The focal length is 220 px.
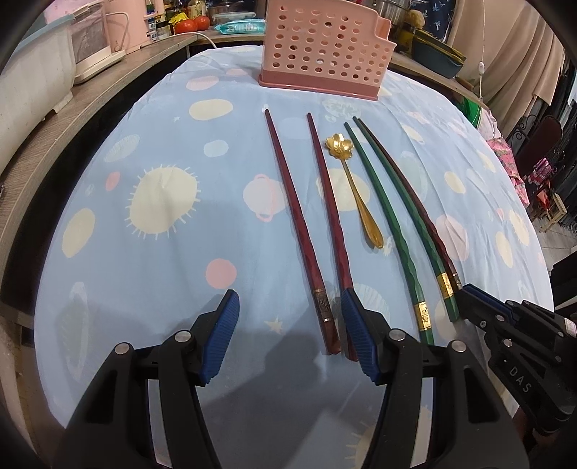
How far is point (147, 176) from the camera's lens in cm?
15.9

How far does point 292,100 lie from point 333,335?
25.7 cm

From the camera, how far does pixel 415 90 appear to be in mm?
368

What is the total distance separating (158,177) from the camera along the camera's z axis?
0.523ft

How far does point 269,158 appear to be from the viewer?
18.2 centimetres

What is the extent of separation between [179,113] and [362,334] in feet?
0.90

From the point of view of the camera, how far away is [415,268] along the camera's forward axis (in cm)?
14.5

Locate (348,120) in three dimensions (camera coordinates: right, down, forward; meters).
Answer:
(0.069, -0.134, 0.231)

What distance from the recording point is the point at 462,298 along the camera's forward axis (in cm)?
12.7

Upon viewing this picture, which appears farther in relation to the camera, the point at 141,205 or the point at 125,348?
the point at 141,205

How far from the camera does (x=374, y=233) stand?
152mm

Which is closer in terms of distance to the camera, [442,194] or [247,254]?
[247,254]

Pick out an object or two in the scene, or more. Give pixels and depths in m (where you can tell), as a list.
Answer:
- wooden counter (72,119)
- pink perforated utensil holder (324,47): 0.207 m
- gold flower spoon (354,185): 0.179 m

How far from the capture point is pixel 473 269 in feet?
0.50

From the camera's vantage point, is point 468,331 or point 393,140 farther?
point 393,140

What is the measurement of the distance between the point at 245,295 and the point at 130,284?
0.08m

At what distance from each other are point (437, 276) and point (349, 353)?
93mm

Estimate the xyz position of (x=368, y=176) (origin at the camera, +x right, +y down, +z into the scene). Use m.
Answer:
(0.072, -0.051, 0.187)
